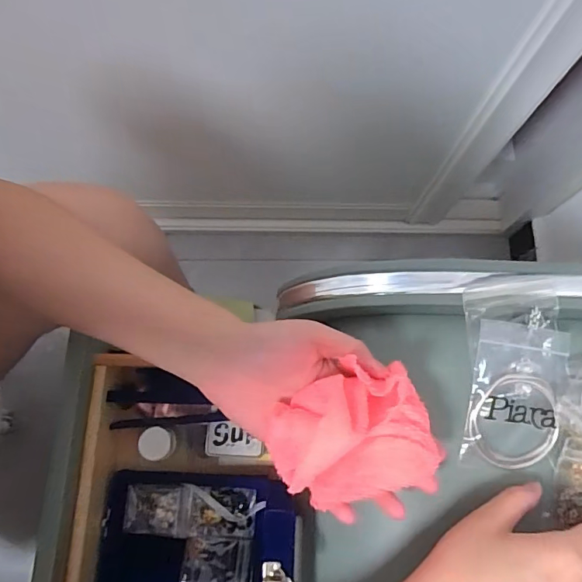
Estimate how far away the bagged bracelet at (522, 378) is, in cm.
31.5
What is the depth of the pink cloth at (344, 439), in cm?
26.6
